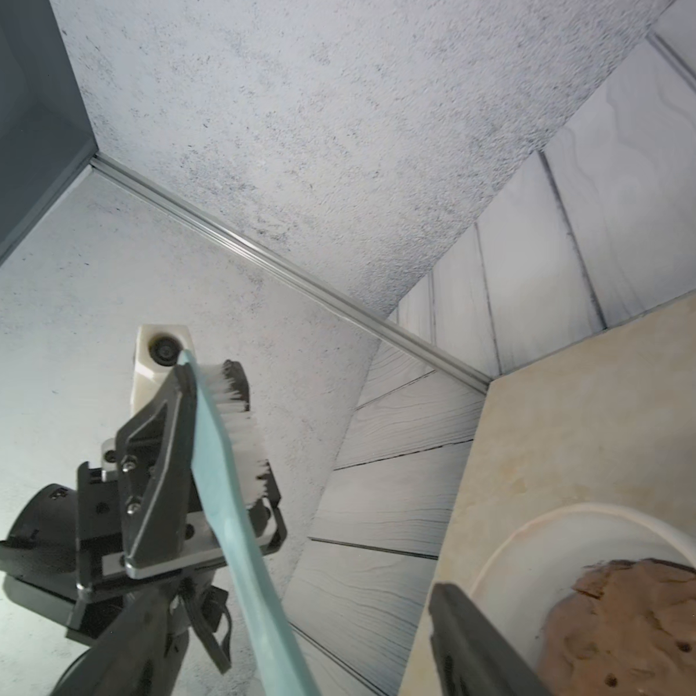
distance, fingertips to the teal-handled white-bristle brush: 4.3 cm
